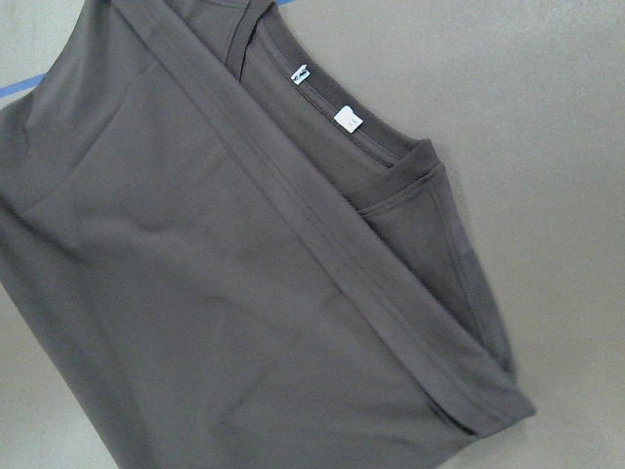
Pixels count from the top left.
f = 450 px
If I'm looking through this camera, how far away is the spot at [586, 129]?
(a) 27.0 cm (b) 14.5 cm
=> a
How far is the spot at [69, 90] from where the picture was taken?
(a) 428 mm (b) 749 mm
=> a
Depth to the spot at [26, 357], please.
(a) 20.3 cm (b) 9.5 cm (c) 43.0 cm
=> c
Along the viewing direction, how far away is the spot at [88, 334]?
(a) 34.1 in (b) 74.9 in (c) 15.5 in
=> c
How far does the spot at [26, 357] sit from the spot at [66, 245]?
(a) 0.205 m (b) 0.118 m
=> b
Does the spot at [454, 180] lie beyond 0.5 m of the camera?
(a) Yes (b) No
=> b
